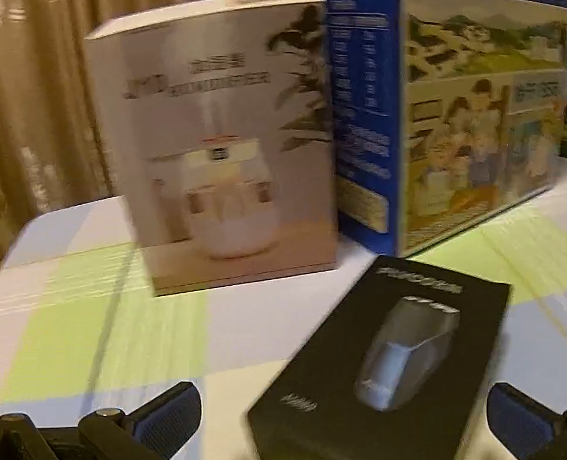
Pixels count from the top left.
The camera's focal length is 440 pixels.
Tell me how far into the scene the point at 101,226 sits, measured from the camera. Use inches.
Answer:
Its depth is about 16.3 inches.
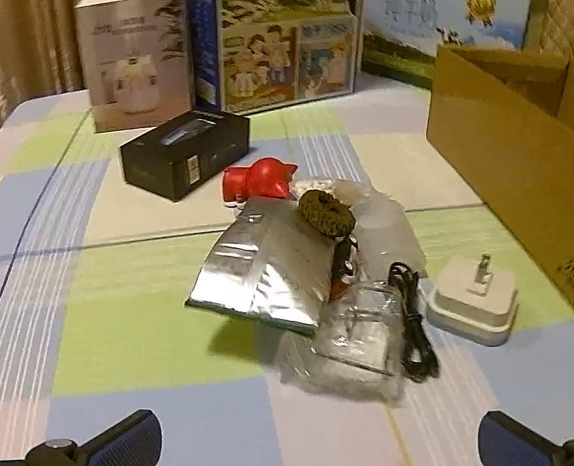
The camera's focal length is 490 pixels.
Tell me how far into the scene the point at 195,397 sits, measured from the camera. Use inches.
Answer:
Its depth is about 11.6 inches.
